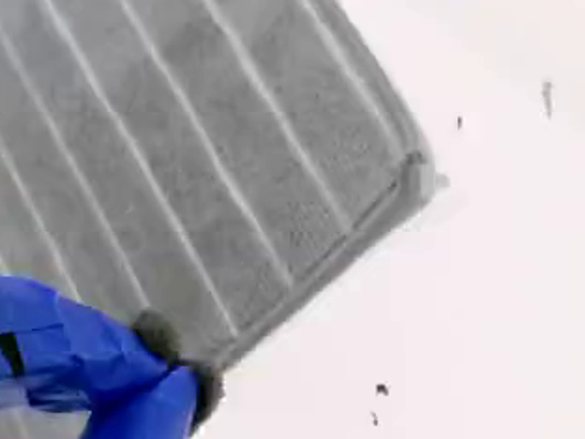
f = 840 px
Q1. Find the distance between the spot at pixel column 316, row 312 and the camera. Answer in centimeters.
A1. 23.0 centimeters

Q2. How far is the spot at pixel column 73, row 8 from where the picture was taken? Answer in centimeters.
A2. 27.3 centimeters

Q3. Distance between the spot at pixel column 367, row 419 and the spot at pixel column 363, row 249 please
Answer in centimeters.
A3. 4.5 centimeters

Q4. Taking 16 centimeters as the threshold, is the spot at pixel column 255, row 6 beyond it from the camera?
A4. Yes

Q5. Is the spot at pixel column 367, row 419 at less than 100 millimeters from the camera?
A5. No

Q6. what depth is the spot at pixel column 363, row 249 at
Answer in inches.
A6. 8.7 inches

